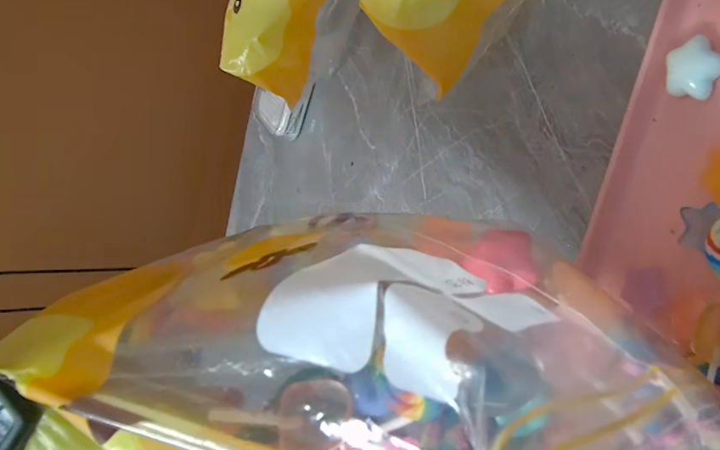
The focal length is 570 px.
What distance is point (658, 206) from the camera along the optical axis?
0.717 ft

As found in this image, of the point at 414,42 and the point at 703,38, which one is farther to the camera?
the point at 414,42

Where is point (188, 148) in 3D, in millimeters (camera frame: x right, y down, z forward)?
(-153, -70, 601)

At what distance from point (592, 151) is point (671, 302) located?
0.251 feet

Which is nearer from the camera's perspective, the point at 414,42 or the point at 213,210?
the point at 414,42

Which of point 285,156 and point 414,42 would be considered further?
point 285,156

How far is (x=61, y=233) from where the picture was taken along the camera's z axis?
587 mm

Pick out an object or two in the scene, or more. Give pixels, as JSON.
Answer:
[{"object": "clear plastic ziploc bag", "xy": [328, 405]}]

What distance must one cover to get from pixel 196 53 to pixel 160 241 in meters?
0.176

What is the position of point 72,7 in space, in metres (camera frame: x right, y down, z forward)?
(-0.214, -0.161, 0.515)

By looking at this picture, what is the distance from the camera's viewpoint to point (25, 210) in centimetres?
56.7

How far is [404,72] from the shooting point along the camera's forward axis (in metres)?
0.377

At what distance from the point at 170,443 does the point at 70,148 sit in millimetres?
455

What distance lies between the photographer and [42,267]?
0.594 m

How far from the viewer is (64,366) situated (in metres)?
0.178

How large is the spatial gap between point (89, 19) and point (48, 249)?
19.2cm

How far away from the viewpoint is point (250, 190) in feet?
1.838

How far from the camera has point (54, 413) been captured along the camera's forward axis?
0.178 m
